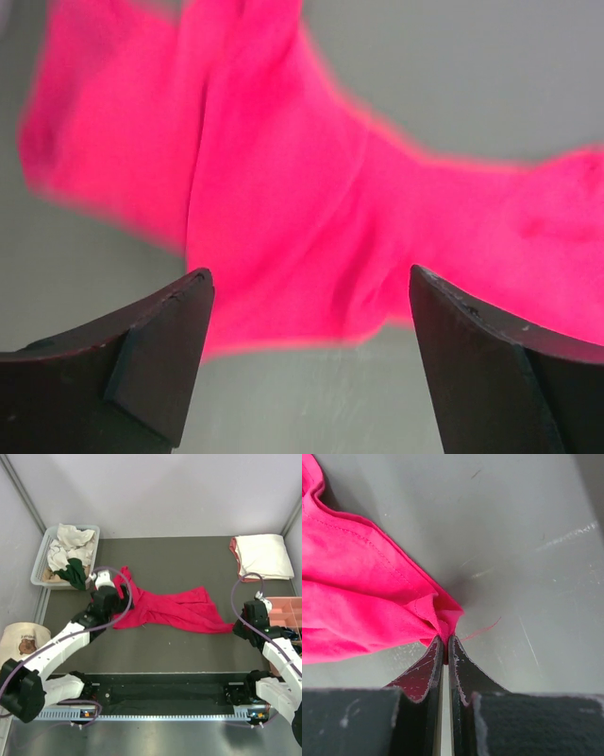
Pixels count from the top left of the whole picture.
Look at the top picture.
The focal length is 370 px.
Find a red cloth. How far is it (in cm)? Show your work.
Location: (284, 189)
Edges: (310, 42), (310, 344)
Span in pixels = 344 - 42 = 302 px
Physical span: about 24.0 cm
Distance from the camera = focal length * physical span / span in pixels = 370 * 24.0 / 302 = 29.4 cm
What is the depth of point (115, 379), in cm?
7.6
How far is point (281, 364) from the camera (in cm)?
27.0
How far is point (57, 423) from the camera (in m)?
0.062
